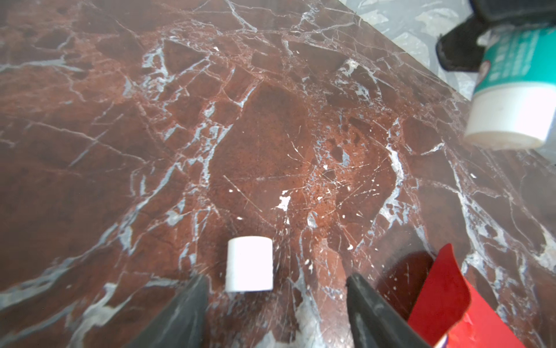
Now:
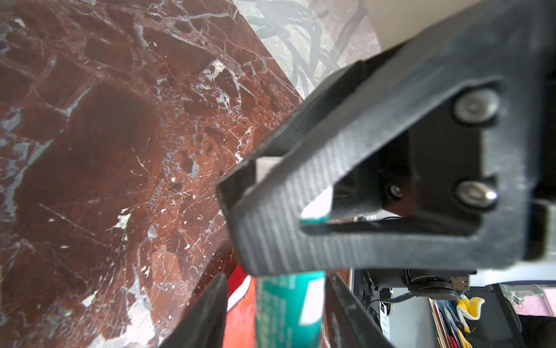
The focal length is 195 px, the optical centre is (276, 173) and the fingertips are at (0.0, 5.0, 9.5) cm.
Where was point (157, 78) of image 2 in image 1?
[302, 77]
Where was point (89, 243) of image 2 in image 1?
[257, 219]
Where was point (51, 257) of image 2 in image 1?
[230, 226]
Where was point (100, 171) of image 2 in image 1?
[264, 152]
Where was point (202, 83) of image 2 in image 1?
[340, 79]
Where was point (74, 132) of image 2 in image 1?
[246, 119]
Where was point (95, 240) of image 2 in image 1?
[263, 218]
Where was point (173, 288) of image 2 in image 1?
[341, 299]
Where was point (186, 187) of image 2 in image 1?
[339, 177]
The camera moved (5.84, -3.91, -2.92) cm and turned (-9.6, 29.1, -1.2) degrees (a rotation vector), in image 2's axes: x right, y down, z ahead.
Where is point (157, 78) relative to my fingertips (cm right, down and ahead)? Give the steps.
Same point in image 1: (302, 77)
Lens distortion: small
With the camera's turn undone = (302, 77) rotated by (9.6, -29.1, 1.2) degrees = (199, 23)
Disparity in y = 23 − 78 = -55 px
Pixels from centre = 23 − 173 = -150 px
Depth = (focal length × move down − pixels from centre × move ahead) ÷ disparity = (195 × (-3.91) − (-150) × (-2.92)) ÷ (-55) = (-762.45 − 438) ÷ (-55) = -1200.45 ÷ (-55) = 21.8 cm
Right of the camera ≈ -13.3 cm
Down from the camera ≈ -9.9 cm
From the fingertips = (right, down, depth) − fingertips = (-13.3, -9.9, 21.8) − (0.0, 5.0, 9.5) = (-13.3, -14.9, 12.3) cm
Between the fingers? no
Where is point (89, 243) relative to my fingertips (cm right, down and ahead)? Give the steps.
Same point in image 1: (257, 219)
Lens distortion: small
With the camera's turn undone = (257, 219) rotated by (9.6, -29.1, 1.2) degrees = (142, 189)
Disparity in y = 189 − 243 = -54 px
Pixels from centre = 189 − 173 = 16 px
Depth = (focal length × move down − pixels from centre × move ahead) ÷ disparity = (195 × (-3.91) − 16 × (-2.92)) ÷ (-54) = (-762.45 − (-46.72)) ÷ (-54) = -715.73 ÷ (-54) = 13.3 cm
Right of the camera ≈ -12.9 cm
Down from the camera ≈ 4.4 cm
From the fingertips = (right, down, depth) − fingertips = (-12.9, 4.4, 13.3) − (0.0, 5.0, 9.5) = (-12.9, -0.6, 3.8) cm
Between the fingers? no
